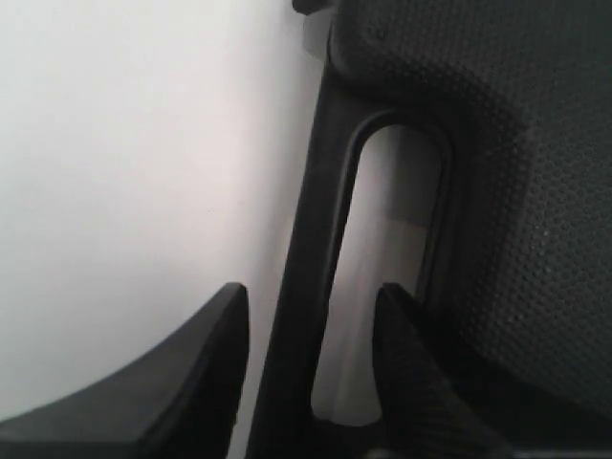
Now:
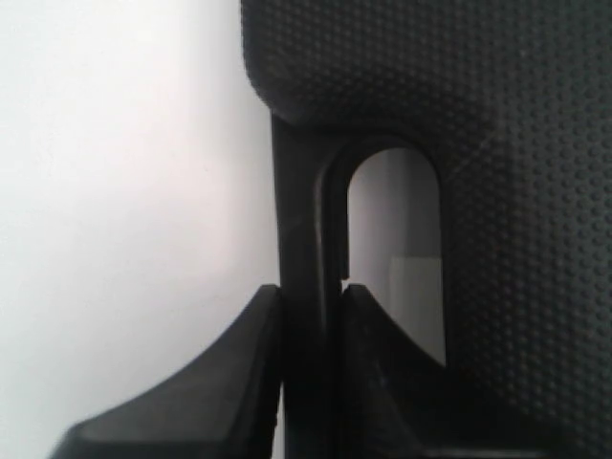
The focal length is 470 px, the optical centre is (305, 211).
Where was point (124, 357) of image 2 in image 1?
out of view
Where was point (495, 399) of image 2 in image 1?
on the gripper
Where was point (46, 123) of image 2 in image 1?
out of view
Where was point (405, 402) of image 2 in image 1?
on the gripper
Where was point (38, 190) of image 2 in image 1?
out of view
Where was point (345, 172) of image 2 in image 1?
moved
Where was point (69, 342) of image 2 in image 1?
out of view
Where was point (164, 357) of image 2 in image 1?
out of view
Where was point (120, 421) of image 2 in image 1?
on the gripper
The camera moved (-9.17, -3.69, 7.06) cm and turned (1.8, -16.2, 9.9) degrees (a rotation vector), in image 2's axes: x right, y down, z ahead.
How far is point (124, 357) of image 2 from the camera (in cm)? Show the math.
Match in image 1: out of view, so can't triangulate
Estimated depth: about 15.9 cm
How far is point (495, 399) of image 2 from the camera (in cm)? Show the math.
Match in image 1: it moves with the camera, so can't triangulate
Estimated depth: about 6.5 cm
